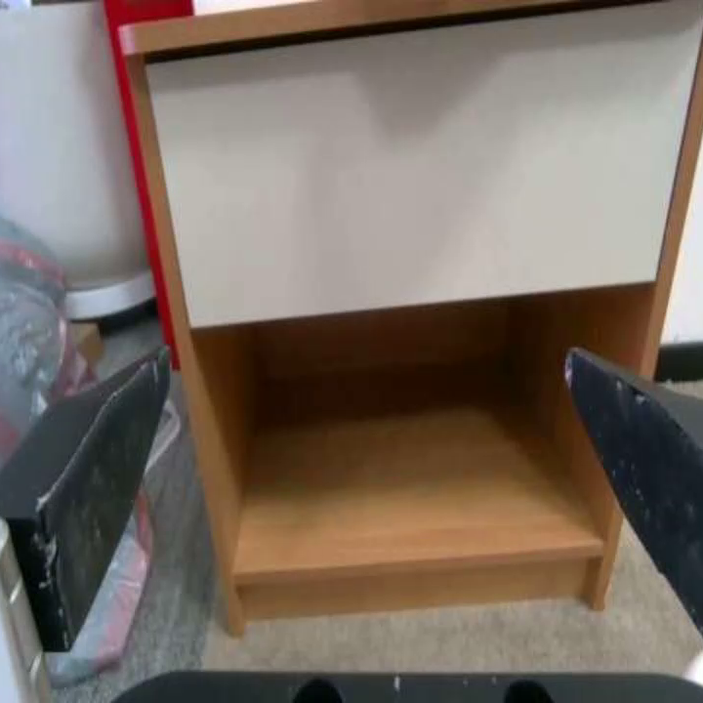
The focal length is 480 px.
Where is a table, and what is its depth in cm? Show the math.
Position in the image: (421, 224)
Opposite edges: (174, 325), (670, 289)
Apparent size = √((670 − 174)² + (325 − 289)²) = 497 px
Actual size ≈ 38.3 cm
Depth = focal length × actual size ÷ apparent size = 480 × 38.3 ÷ 497 = 37.0 cm
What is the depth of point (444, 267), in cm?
35.4
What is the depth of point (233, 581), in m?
0.482
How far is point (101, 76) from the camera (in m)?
0.856
